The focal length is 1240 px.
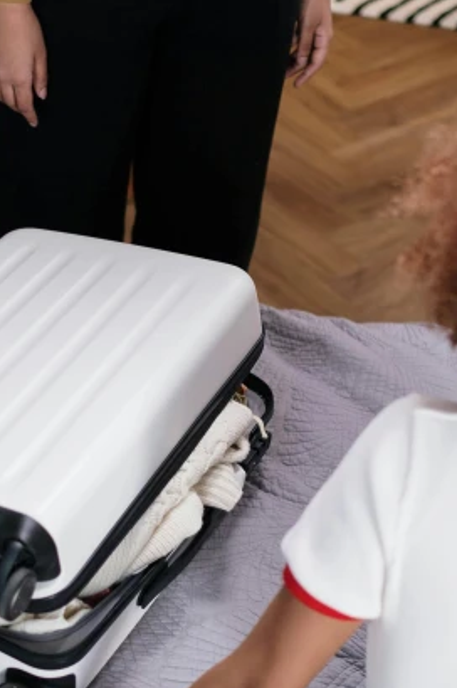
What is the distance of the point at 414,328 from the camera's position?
1.62 meters

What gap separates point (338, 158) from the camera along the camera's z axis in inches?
102

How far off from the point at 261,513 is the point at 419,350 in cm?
38

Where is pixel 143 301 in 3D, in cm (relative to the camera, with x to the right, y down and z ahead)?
(-8, -4, 122)

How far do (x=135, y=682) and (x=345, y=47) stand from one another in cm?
213

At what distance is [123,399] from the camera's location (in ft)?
3.59

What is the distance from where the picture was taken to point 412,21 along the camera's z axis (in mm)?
3094

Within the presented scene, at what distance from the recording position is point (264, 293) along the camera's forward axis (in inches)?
86.3

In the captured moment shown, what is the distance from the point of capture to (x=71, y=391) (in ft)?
3.59

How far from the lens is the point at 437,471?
65cm

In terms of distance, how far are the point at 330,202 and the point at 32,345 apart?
138cm

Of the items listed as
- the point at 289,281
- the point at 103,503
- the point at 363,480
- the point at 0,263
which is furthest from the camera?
the point at 289,281

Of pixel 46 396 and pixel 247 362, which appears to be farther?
pixel 247 362

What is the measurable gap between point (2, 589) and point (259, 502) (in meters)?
0.44

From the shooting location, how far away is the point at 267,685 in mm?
743

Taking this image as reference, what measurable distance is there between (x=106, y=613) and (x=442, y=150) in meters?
0.56

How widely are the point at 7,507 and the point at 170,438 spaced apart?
205 millimetres

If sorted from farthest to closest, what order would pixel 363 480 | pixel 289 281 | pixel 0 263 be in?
1. pixel 289 281
2. pixel 0 263
3. pixel 363 480

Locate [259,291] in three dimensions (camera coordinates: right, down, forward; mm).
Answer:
(54, -91, 2178)

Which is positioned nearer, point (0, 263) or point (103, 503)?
point (103, 503)

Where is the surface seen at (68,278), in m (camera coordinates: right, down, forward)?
(-0.16, -0.07, 1.26)

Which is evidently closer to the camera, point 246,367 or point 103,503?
point 103,503

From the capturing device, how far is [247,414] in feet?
4.24
